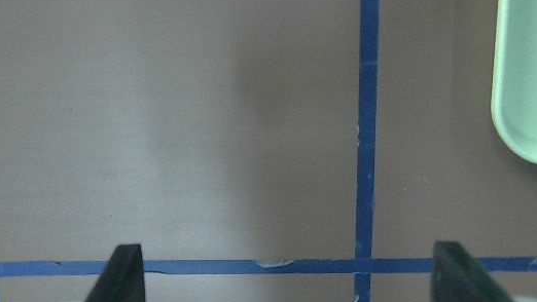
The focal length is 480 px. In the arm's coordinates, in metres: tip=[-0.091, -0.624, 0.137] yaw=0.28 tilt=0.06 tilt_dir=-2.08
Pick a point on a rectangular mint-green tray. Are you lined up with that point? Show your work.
Rectangular mint-green tray: at (533, 73)
Where the gripper would land: (286, 157)
Error right in the picture ≈ 0.128 m
Error up in the picture ≈ 0.046 m
Picture right, in the arm's axes = (cos(yaw), sin(yaw)) = (cos(0.28), sin(0.28)) = (0.961, 0.276)
Picture up, in the arm's axes = (-sin(yaw), cos(yaw)) = (-0.276, 0.961)
Move = error right · picture right + error up · picture up = 0.128 · (0.961, 0.276) + 0.046 · (-0.276, 0.961) = (0.110, 0.080) m
Target = tip + move = (-0.091, -0.624) + (0.110, 0.080) = (0.019, -0.544) m
Distance to move = √(0.110² + 0.080²) = 0.136 m
Lined up (within 0.02 m)? 0.136 ≥ 0.02, so no
